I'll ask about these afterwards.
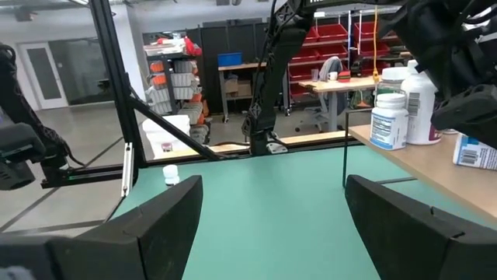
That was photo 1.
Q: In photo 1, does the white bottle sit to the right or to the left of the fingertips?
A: right
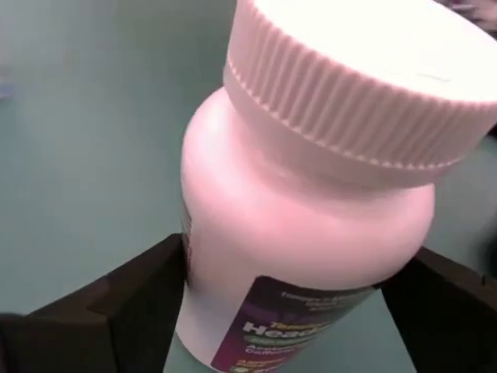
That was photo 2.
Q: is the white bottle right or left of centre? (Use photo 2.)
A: right
